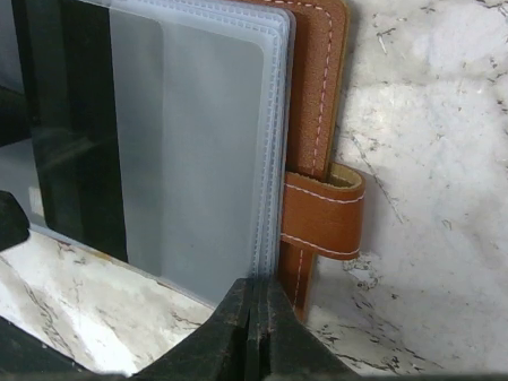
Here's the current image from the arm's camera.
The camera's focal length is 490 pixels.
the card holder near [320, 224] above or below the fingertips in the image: above
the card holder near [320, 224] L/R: right
